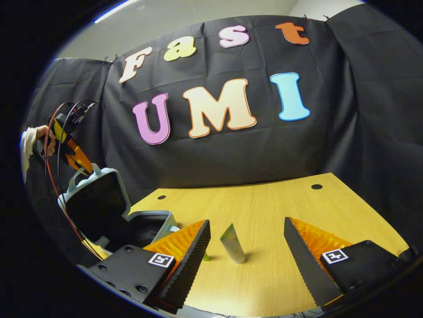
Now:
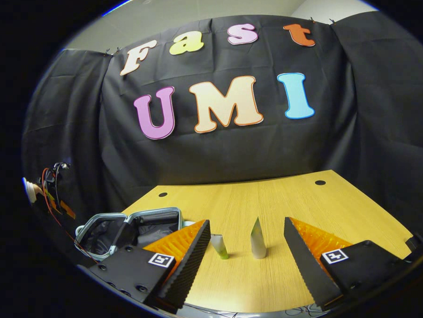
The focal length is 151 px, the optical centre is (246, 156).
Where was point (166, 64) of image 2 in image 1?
[161, 70]
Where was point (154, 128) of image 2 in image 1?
[152, 134]
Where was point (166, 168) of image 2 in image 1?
[165, 172]
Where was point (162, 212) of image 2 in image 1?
[158, 214]
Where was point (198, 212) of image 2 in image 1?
[191, 215]
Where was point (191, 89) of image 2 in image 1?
[184, 95]
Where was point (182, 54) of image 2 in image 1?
[175, 60]
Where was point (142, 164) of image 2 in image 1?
[143, 168]
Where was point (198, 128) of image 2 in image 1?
[192, 133]
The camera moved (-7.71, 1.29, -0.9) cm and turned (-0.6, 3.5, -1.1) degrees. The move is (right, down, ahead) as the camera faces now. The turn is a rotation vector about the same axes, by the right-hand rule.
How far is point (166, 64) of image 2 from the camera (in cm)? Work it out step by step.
Same point in image 1: (161, 70)
Lens distortion: too large to triangulate
Estimated depth ≈ 69.2 cm
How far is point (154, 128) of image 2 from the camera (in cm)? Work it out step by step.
Same point in image 1: (152, 134)
Lens distortion: too large to triangulate
Estimated depth ≈ 76.6 cm
